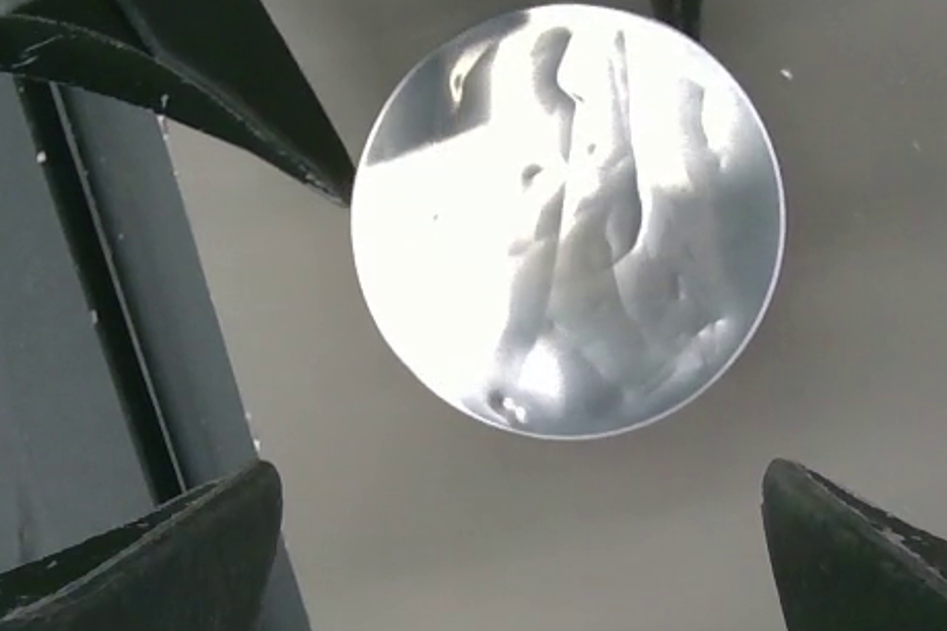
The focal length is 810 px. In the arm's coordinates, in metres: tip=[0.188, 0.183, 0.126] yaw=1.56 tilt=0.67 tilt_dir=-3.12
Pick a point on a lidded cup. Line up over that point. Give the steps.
Lidded cup: at (568, 221)
Spot straight below the gripper: (523, 451)
Offset right in the image ≈ 0.009 m
Offset up in the image ≈ 0.046 m
Image right, in the arm's axes = (cos(yaw), sin(yaw)) = (cos(1.56), sin(1.56)) = (0.011, 1.000)
Image up, in the arm's axes = (-sin(yaw), cos(yaw)) = (-1.000, 0.011)
Move = offset right × image right + offset up × image up = 0.009 × (0.011, 1.000) + 0.046 × (-1.000, 0.011) = (-0.046, 0.010) m
Target = tip + move = (0.188, 0.183) + (-0.046, 0.010) = (0.142, 0.193) m
Length of the move = √((-0.046)² + 0.010²) = 0.047 m
Lined up before the move (within 0.02 m)? 0.047 ≥ 0.02, so no
